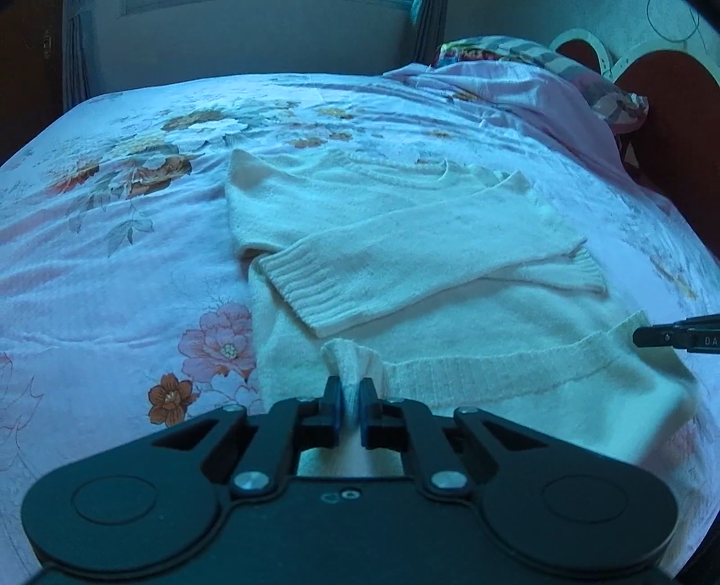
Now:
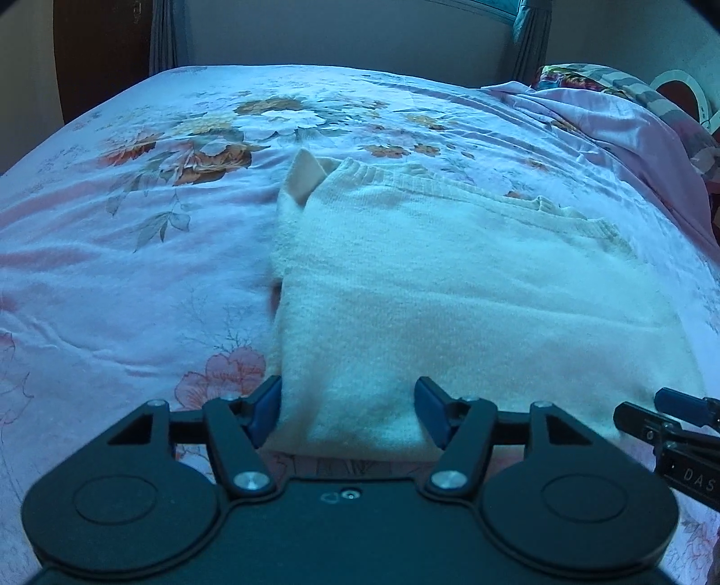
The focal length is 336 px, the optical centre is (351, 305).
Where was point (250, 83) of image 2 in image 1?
[168, 101]
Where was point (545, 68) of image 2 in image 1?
[443, 46]
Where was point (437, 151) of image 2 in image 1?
[349, 136]
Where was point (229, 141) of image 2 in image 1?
[167, 154]
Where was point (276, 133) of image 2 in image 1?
[206, 142]
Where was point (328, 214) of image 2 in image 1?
[270, 197]
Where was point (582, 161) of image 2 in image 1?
[484, 125]
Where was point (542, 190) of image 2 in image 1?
[447, 154]
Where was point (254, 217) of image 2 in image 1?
[208, 210]
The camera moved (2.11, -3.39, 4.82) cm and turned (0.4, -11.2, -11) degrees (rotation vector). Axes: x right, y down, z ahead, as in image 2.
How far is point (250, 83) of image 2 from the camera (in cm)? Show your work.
Match in image 1: (168, 101)
Lens distortion: too large to triangulate
Depth by eye ≈ 65.8 cm
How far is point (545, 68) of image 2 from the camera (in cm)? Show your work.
Match in image 1: (443, 46)
Lens distortion: too large to triangulate
Depth by eye ≈ 78.3 cm
